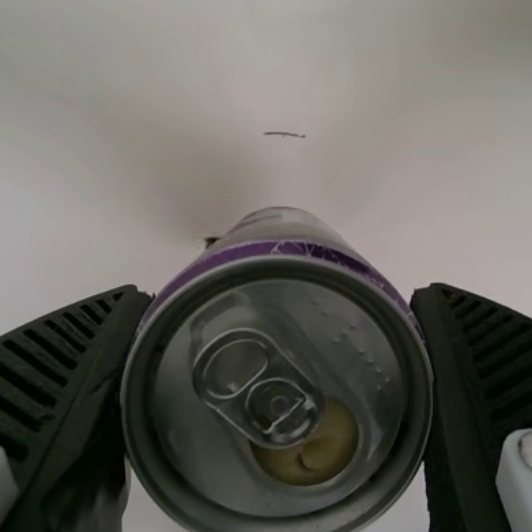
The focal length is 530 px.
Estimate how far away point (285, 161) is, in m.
0.31
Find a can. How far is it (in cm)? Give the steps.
Position in the image: (276, 384)
Opposite edges: (164, 509), (390, 283)
Span in pixels = √((390 - 164)² + (509 - 283)²) = 320 px
Actual span ≈ 5.8 cm
Distance from the camera = focal length · actual span / span in pixels = 530 · 5.8 / 320 = 9.6 cm
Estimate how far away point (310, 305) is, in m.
0.10
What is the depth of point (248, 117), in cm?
30.3
